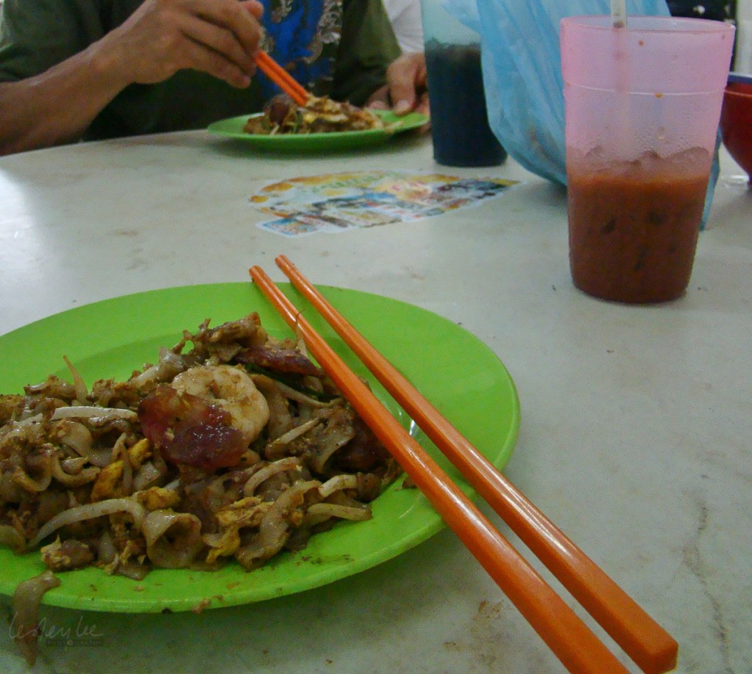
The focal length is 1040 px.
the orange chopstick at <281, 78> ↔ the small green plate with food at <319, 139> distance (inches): 4.3
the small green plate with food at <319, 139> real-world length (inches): 7.8
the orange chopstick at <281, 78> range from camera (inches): 39.7
